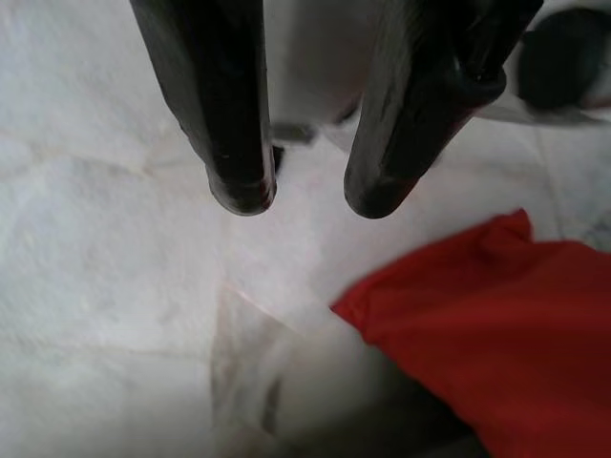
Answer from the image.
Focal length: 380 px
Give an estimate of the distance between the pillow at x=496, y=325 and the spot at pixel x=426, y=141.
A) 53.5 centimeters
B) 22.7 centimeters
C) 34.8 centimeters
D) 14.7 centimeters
C) 34.8 centimeters
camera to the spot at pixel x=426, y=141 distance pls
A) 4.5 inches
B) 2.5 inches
B) 2.5 inches
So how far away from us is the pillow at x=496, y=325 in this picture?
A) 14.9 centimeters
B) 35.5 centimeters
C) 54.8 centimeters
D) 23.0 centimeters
B) 35.5 centimeters
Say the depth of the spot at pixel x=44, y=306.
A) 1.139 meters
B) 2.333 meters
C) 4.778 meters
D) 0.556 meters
D) 0.556 meters
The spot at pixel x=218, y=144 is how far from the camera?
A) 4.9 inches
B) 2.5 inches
B) 2.5 inches
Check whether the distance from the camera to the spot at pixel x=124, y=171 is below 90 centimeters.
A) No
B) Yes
B) Yes
